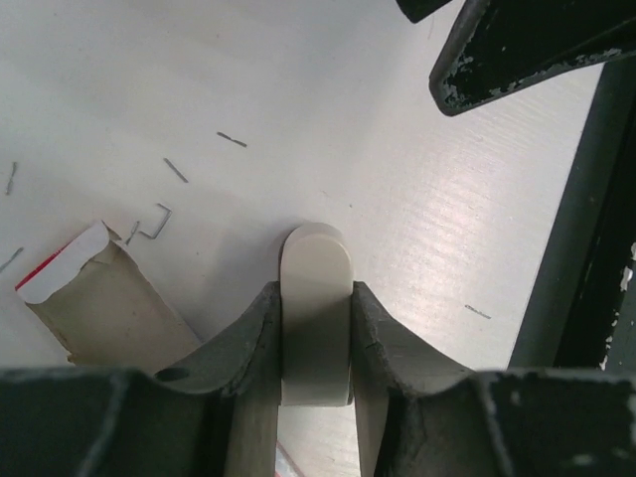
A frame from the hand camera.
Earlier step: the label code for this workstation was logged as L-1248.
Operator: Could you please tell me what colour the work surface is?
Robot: White or off-white
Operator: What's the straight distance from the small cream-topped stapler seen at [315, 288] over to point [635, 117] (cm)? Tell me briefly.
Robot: That's roughly 18.9cm.
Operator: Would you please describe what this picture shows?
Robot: A dark two-fingered gripper is around a cream, rounded object on a white surface, with a small open cardboard box, scattered thin metal staple-like pieces and a worn black object nearby.
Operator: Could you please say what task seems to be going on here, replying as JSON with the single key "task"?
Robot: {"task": "grasping or placing a cream, rounded object on a white surface"}
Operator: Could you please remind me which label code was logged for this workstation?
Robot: The label code logged for this workstation was L-1248.
